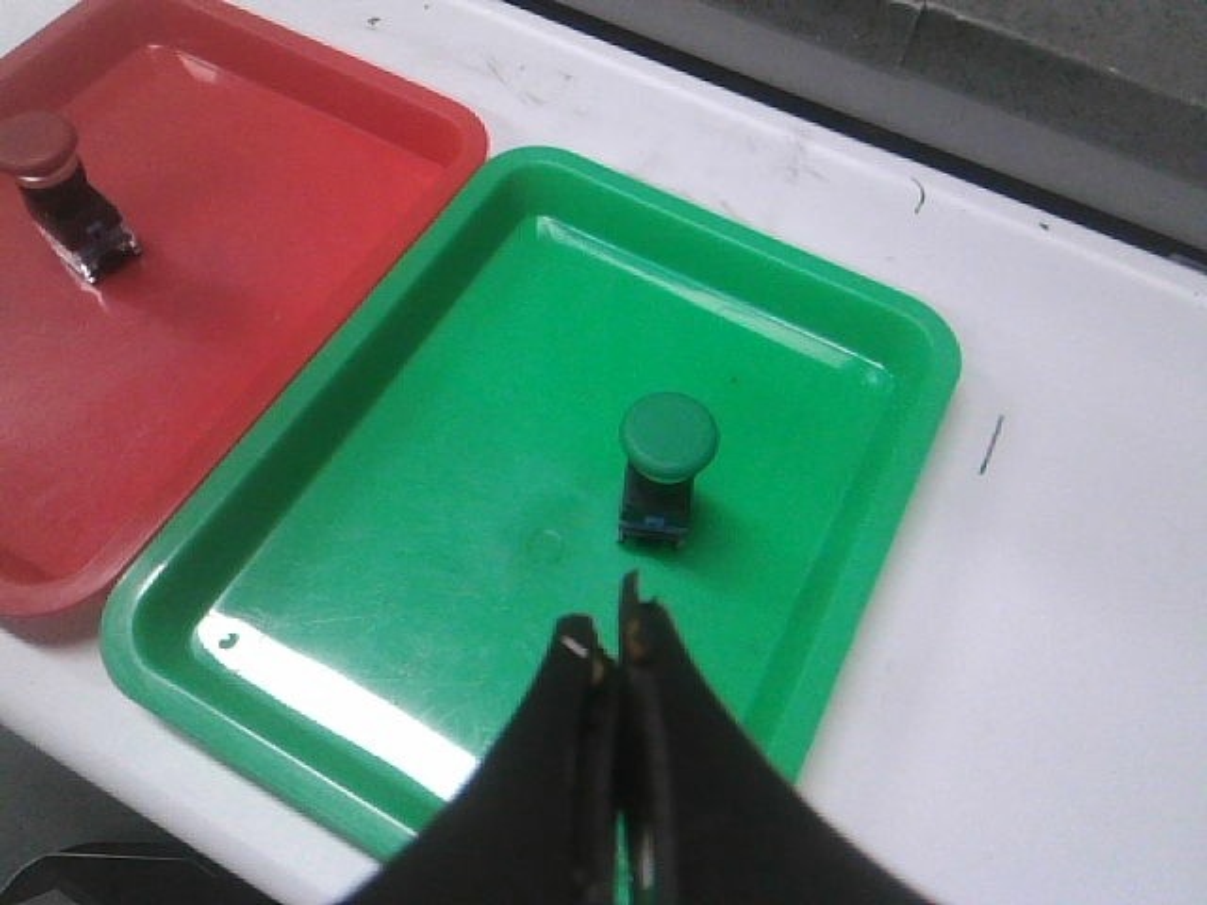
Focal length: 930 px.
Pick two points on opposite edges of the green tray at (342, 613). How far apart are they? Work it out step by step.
Actual size ≈ 32.7 cm
Edges: (382, 855), (661, 195)
Size in pixels = √((661 − 382)² + (855 − 195)²) = 717 px
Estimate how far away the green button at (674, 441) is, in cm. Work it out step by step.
Actual size ≈ 3.6 cm
Edges: (636, 403), (701, 468)
Size in pixels = √((701 − 636)² + (468 − 403)²) = 92 px
Depth = focal length × actual size / size in pixels = 930 × 3.6 / 92 = 36.4 cm
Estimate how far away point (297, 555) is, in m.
0.40
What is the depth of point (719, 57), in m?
0.56
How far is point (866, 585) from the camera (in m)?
0.38
